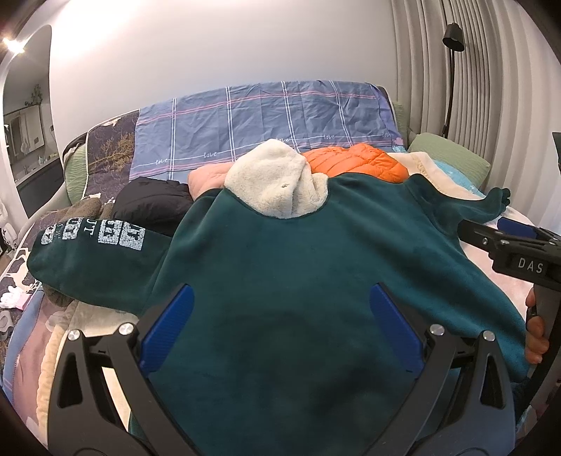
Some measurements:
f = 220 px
1. Need the camera-distance difference: the blue checked sheet @ (267, 123) minus point (366, 395).
Roughly 883mm.
2. The large dark green fleece hoodie @ (281, 274) — depth?
I'd say 312mm.
3. Which is the far one, point (383, 79) or point (422, 73)?
Probably point (383, 79).
4. Can you see whether the orange puffer jacket or point (112, 312) is farther from the camera?
That would be the orange puffer jacket.
5. Give a pixel on a black garment, and its distance along the optical axis in mm.
(151, 203), 392mm
6. Based on this photo, what's the distance between point (201, 164) and point (109, 196)?
Just about 579mm.
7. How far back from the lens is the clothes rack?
The camera can't see the clothes rack from here.
